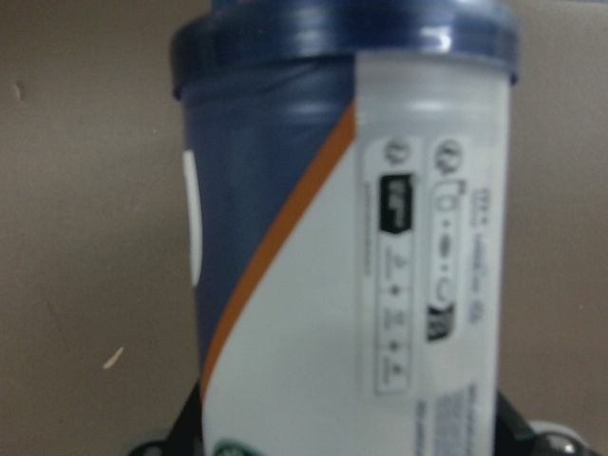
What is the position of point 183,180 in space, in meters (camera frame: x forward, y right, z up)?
(0.170, -0.047, 0.019)

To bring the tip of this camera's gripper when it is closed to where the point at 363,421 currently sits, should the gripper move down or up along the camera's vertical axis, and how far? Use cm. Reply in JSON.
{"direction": "up", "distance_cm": 1.9}

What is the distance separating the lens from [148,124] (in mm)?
168

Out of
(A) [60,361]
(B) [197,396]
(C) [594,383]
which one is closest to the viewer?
(B) [197,396]

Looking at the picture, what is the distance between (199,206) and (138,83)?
9.7 centimetres

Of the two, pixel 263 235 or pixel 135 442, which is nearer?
pixel 263 235

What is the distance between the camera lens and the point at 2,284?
0.162m

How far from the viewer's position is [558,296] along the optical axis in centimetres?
18.9

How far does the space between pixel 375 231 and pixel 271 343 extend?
3.1 cm

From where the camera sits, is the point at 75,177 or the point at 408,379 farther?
the point at 75,177

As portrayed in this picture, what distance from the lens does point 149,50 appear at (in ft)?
0.552

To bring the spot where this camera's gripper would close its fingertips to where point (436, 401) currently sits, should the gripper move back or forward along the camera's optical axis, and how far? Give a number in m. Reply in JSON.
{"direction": "back", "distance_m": 0.066}

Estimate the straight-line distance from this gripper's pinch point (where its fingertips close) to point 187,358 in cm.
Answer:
5.9

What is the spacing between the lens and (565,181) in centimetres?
18.9

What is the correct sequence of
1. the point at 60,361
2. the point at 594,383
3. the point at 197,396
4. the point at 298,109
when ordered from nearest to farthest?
the point at 298,109
the point at 197,396
the point at 60,361
the point at 594,383

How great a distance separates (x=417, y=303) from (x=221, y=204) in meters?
0.044

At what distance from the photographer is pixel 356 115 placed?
0.080 metres

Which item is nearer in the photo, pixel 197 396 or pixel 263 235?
pixel 263 235

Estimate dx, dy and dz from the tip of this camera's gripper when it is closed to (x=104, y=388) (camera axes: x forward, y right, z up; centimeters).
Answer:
(0.5, -8.8, -0.2)

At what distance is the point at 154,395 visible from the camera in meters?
0.168

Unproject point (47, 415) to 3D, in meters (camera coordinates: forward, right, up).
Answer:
(0.163, -0.096, -0.069)

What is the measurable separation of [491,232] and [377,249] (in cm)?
4.3

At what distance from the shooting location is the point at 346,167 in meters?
0.081

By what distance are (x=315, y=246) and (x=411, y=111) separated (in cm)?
3.1

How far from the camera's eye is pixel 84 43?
6.51 inches

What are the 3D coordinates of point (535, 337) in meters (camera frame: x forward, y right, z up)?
(0.187, 0.098, -0.046)

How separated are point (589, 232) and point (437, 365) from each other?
138mm
